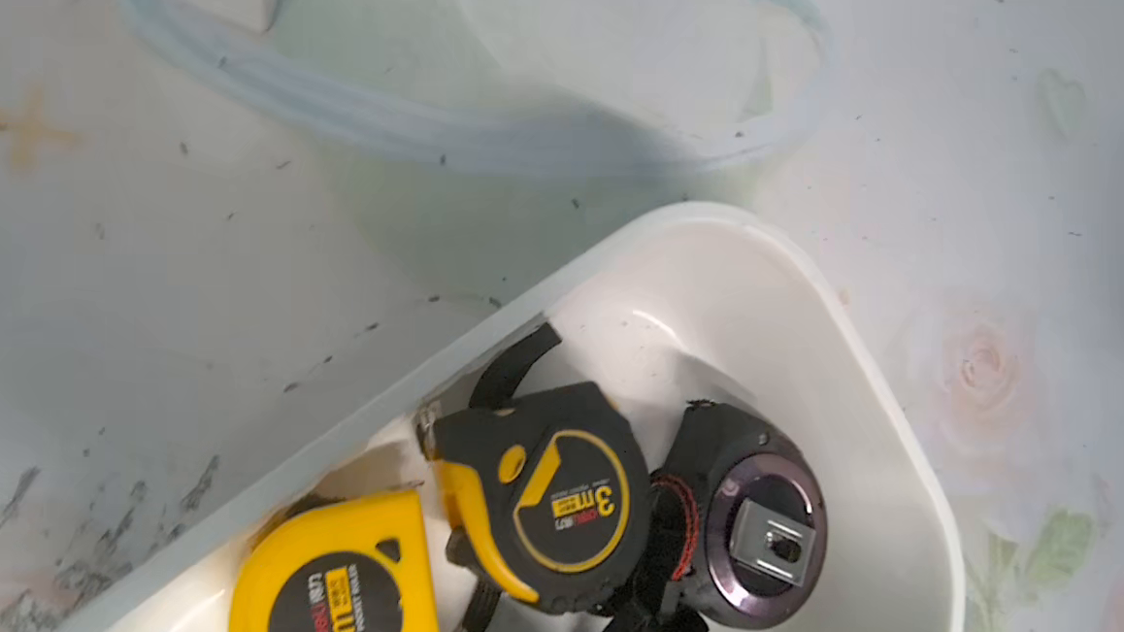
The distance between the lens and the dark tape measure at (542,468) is 0.192 meters.
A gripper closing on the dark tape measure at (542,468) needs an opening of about 0.065 meters.
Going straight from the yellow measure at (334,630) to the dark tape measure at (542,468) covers 0.069 meters.
